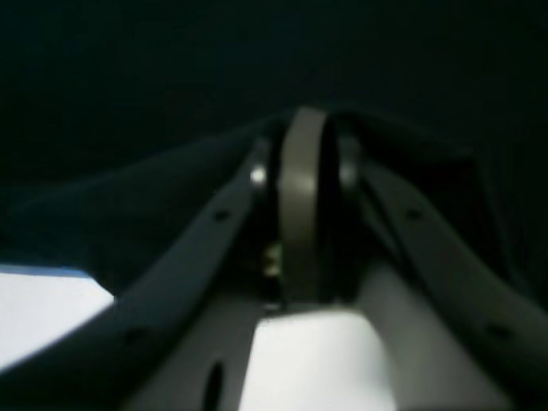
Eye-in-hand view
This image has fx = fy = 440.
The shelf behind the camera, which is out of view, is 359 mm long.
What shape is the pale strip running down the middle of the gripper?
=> It is a long, narrow, upright strip.
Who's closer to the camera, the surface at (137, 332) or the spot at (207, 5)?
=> The surface at (137, 332), I think.
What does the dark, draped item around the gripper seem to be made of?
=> Fabric
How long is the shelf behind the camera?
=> 359 mm
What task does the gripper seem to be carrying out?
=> Handling a piece of cloth
